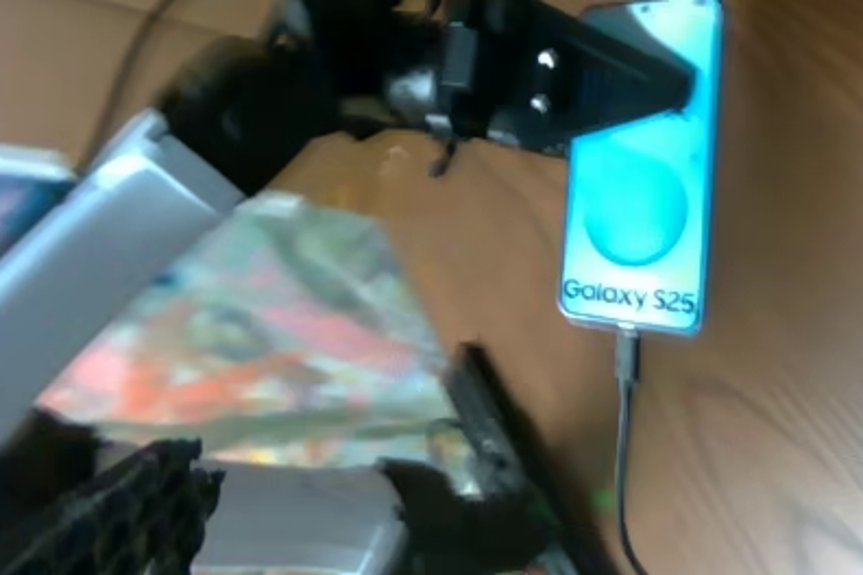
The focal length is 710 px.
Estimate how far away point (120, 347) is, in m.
1.027
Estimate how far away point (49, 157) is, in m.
0.834
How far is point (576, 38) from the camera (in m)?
0.304
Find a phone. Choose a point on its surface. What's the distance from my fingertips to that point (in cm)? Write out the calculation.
Where the fingertips would meet: at (521, 474), depth ≈ 9.5 cm
Phone: at (633, 279), depth ≈ 30.2 cm
Forward = object depth − fingertip depth = 30.2 − 9.5 = 20.7 cm
Right of the fingertips ≈ 4.7 cm
Down from the fingertips ≈ -0.7 cm
Straight-line distance = √(forward² + right² + down²) = √(20.7² + 4.7² + (-0.7)²) = 21.2 cm
